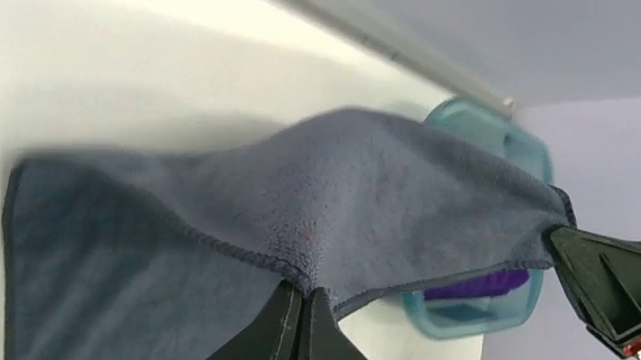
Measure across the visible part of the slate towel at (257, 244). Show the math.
Real span ≈ 35.6 cm
Edges: (6, 280), (568, 200)
Span in the image = √((568 − 6)² + (280 − 200)²) = 568 px
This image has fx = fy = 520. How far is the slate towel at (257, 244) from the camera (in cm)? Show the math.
Distance = focal length × real span ÷ span in the image = 520 × 35.6 ÷ 568 = 32.6 cm
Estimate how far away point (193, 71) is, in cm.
37.0
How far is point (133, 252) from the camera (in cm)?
33.7
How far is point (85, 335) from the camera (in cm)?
32.7
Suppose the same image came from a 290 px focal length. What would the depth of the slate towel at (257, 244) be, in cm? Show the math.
Distance = focal length × real span ÷ span in the image = 290 × 35.6 ÷ 568 = 18.2 cm
